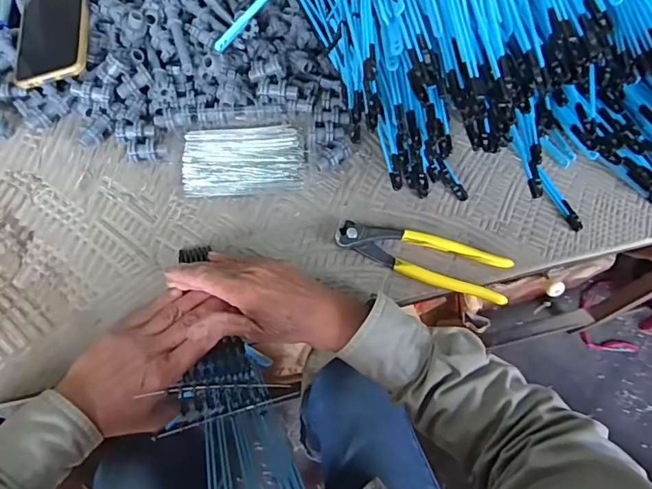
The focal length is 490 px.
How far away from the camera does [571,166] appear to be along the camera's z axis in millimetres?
523

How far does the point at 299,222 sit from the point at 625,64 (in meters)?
0.310

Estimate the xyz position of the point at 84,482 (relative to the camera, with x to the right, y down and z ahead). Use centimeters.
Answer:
(-33.0, 32.5, 67.1)

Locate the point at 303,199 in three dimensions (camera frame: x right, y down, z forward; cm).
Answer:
(-2.3, -4.5, 49.6)

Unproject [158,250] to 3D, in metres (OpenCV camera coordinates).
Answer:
(-0.159, 0.006, 0.469)

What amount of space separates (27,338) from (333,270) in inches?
10.91

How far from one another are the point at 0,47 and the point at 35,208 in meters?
0.181

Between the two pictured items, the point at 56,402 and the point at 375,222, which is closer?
the point at 56,402

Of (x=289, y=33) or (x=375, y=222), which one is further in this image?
(x=289, y=33)

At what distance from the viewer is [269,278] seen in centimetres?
40.4

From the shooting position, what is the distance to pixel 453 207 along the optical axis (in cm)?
50.1

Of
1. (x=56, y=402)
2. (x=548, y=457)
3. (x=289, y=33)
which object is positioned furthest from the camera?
(x=289, y=33)

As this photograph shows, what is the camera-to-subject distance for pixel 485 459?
14.79 inches

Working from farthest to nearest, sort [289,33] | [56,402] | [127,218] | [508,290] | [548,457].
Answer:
[508,290] → [289,33] → [127,218] → [56,402] → [548,457]

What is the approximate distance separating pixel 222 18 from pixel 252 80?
87 mm

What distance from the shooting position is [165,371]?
0.404 m

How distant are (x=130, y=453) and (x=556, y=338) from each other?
1.000m

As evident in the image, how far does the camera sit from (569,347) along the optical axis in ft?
3.875

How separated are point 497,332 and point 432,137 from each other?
0.753 m

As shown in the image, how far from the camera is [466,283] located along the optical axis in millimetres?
460

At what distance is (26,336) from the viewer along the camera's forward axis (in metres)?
0.429

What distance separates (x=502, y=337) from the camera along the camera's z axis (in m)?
1.073
